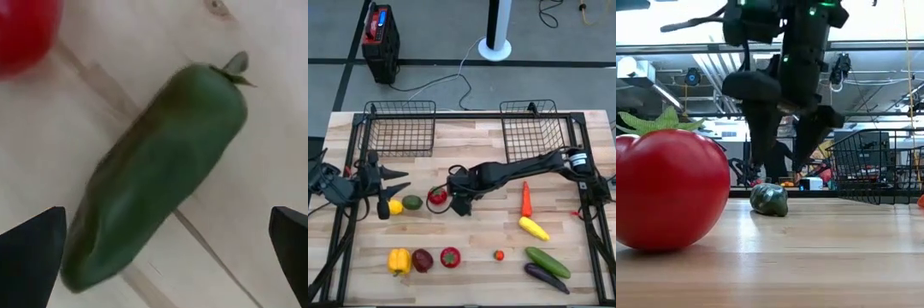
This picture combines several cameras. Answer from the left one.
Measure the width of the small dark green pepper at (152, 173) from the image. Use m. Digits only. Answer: 0.041
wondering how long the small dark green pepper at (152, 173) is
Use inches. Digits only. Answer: 5.4
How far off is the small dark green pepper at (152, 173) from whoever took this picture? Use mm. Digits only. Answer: 125
